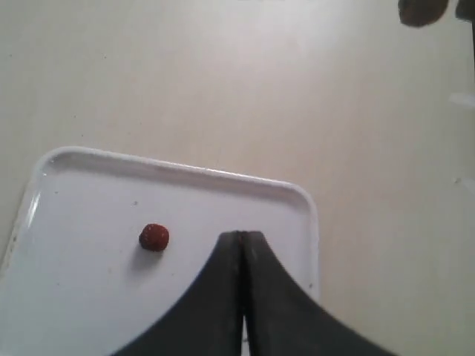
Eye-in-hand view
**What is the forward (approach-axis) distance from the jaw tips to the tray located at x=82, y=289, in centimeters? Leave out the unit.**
13.9

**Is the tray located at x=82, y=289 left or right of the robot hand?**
left

